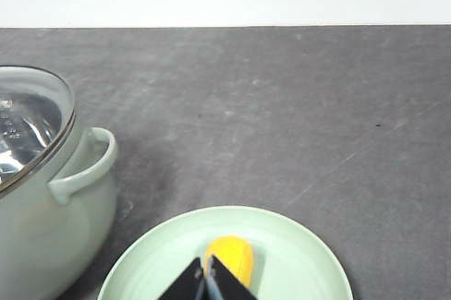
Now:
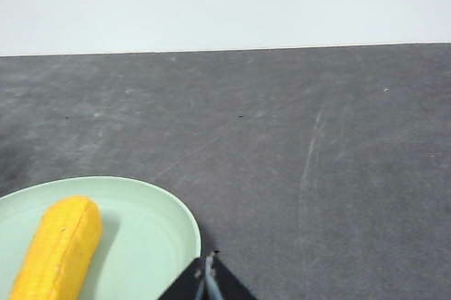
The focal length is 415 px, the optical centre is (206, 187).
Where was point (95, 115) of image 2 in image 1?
[226, 114]
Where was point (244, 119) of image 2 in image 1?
[382, 130]
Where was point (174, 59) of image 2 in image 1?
[299, 37]
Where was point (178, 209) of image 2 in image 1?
[326, 256]
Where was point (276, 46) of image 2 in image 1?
[416, 21]
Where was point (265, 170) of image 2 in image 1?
[409, 203]
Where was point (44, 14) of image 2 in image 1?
out of view
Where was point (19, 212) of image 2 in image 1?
[178, 236]
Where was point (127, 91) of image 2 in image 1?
[254, 83]
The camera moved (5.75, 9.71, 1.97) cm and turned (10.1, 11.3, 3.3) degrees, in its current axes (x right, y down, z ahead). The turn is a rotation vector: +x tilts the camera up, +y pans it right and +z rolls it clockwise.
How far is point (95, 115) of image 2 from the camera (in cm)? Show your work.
Match in image 1: (226, 114)
Lens distortion: small
Without the rotation = (226, 114) rotated by (-10.1, -11.3, -3.3) degrees = (142, 189)
Shift in y = 189 - 115 = 74 px
Pixels from centre = 189 - 187 = 2 px
Depth = (focal length * move down - pixels from centre * move ahead) / shift = (415 * 9.71 - 2 * 1.97) / 74 = (4029.65 - 3.94) / 74 = 4025.71 / 74 = 54.4 cm
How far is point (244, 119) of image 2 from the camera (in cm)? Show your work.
Match in image 1: (382, 130)
Lens distortion: small
Without the rotation = (382, 130) rotated by (-10.1, -11.3, -3.3) degrees = (289, 198)
Shift in y = 198 - 119 = 79 px
Pixels from centre = 198 - 187 = 11 px
Depth = (focal length * move down - pixels from centre * move ahead) / shift = (415 * 9.71 - 11 * 1.97) / 79 = (4029.65 - 21.67) / 79 = 4007.98 / 79 = 50.7 cm
